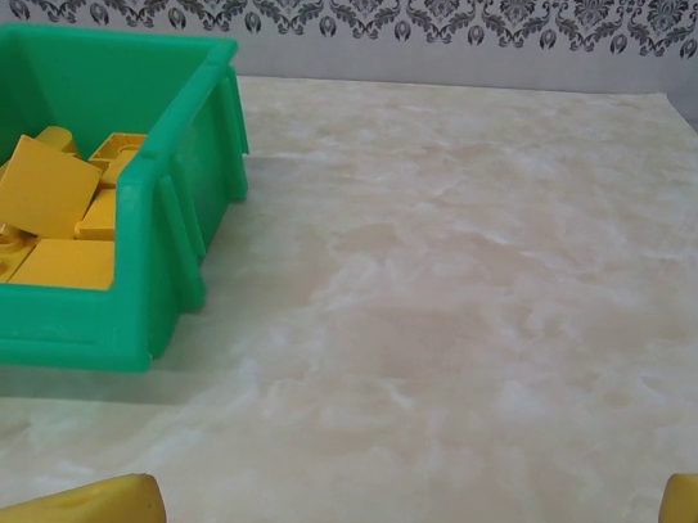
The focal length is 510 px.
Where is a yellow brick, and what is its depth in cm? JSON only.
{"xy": [46, 185], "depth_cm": 22.1}
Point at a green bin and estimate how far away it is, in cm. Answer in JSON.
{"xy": [93, 82], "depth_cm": 27.3}
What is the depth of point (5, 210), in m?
0.211
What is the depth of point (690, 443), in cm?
19.9
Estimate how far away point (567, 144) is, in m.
0.373
